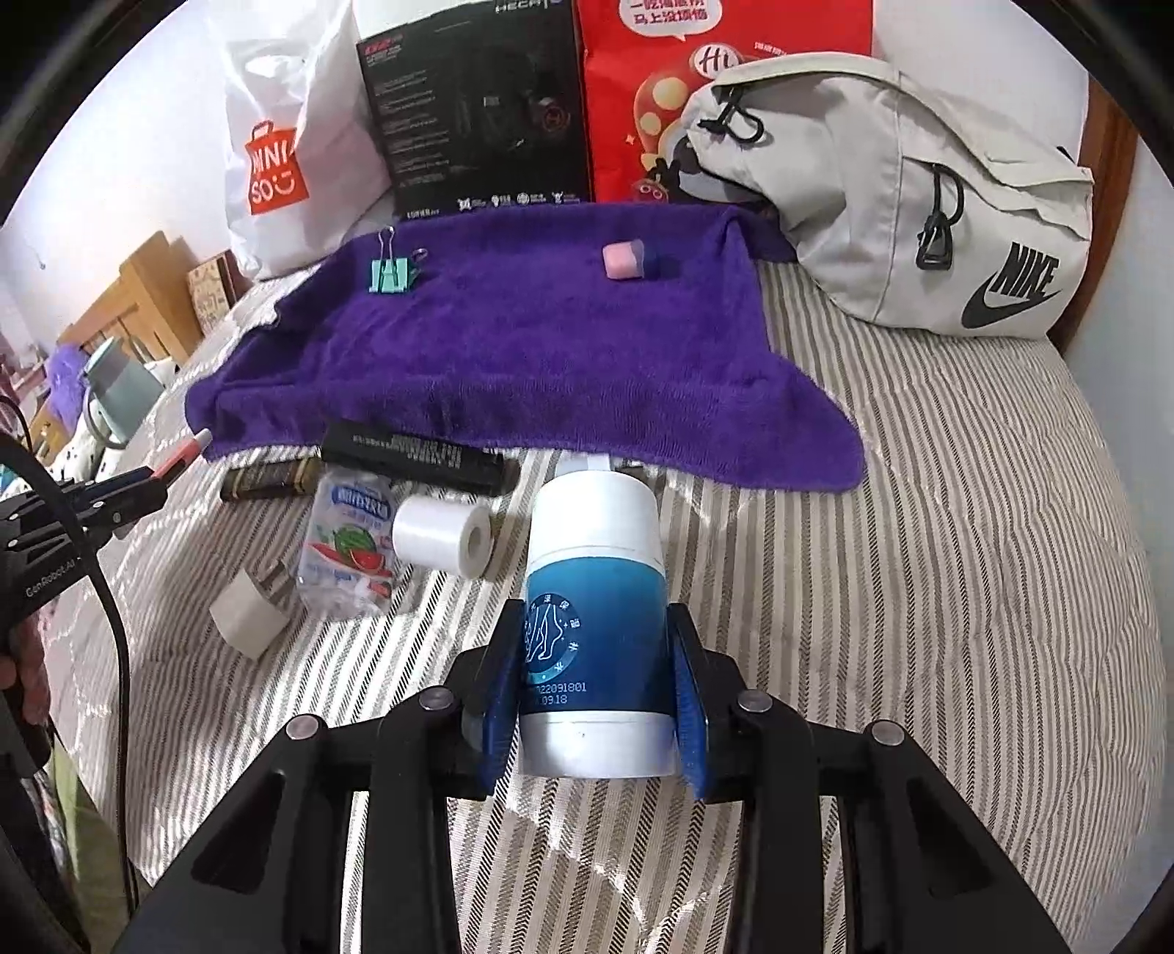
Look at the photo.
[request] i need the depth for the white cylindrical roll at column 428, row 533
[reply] approx. 0.155m
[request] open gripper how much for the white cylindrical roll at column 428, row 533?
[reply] approx. 0.026m
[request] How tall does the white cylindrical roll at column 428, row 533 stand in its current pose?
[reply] approx. 0.027m
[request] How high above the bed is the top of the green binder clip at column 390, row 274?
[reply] approx. 0.031m
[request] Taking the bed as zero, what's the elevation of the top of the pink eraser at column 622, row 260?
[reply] approx. 0.025m
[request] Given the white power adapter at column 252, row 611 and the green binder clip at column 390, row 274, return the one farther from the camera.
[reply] the green binder clip
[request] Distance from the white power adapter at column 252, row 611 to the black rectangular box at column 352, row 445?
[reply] approx. 0.086m
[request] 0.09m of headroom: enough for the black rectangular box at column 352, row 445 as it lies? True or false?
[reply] true
